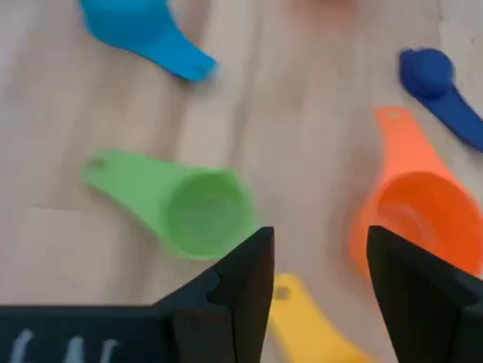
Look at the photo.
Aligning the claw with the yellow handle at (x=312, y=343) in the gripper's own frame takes 0.5 cm to the right and 12.0 cm down.
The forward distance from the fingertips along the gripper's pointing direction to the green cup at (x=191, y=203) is 11.1 cm.
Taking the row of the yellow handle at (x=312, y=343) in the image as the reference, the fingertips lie above it.
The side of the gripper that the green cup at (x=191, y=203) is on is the left.
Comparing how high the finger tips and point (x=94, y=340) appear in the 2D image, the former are higher.
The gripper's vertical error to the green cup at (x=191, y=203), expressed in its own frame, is 3.7 cm down.
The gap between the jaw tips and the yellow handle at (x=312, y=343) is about 13.9 cm.
